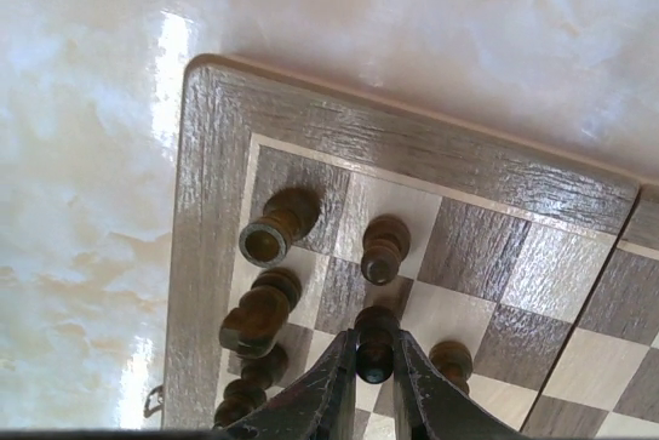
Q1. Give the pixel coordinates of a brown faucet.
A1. I can't answer that: there isn't a brown faucet in the photo.

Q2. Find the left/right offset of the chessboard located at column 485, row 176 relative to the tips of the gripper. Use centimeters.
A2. Right 3.4 cm.

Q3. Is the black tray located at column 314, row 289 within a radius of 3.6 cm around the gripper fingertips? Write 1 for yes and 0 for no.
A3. I don't see any black tray in this image.

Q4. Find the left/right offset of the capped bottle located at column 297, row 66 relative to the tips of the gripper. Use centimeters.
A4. I don't see the capped bottle anywhere in the frame.

